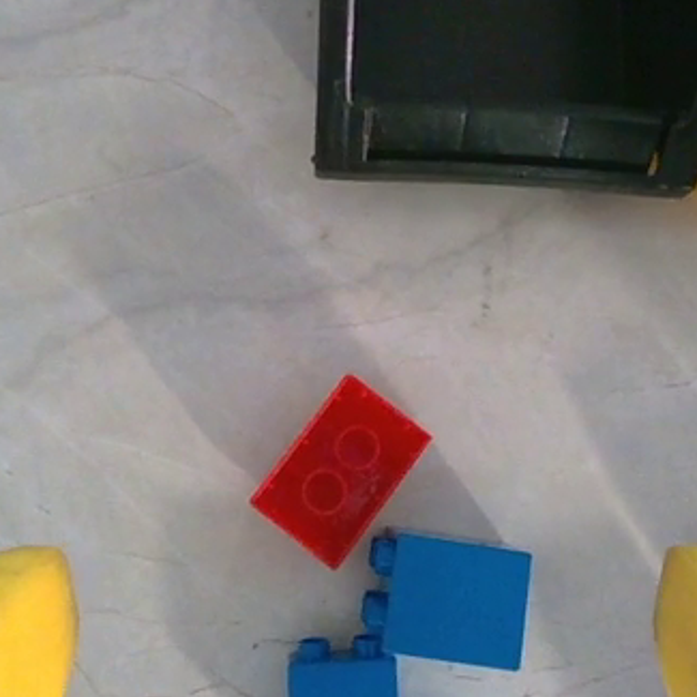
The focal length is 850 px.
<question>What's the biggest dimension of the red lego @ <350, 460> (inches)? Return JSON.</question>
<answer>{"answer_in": 1.8}</answer>
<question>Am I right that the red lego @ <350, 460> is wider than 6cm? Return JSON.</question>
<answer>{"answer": false}</answer>
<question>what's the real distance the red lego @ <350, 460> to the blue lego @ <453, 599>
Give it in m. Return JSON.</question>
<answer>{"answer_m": 0.048}</answer>
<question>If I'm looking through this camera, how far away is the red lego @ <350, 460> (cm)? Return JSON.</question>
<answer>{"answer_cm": 24.8}</answer>
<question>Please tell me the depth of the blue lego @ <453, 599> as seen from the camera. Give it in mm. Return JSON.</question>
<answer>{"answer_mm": 231}</answer>
